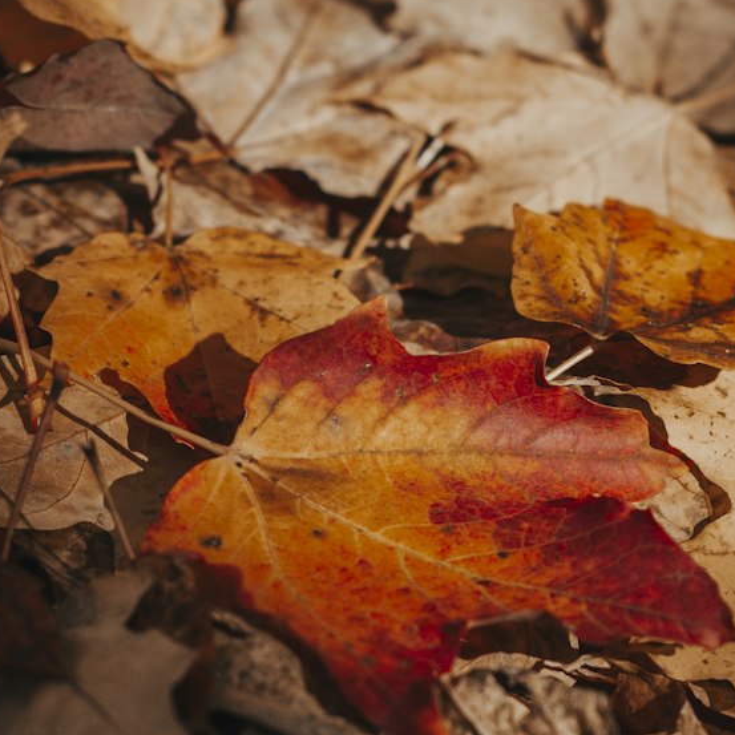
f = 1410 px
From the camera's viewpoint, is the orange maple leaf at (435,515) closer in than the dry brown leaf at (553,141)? Yep
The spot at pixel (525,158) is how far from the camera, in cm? 26.8 centimetres
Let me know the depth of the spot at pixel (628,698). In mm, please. 208 millimetres
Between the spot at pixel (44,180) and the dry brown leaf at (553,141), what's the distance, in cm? 9.6 centimetres
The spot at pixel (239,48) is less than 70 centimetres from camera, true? Yep
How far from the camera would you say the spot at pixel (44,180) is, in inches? 10.2 inches
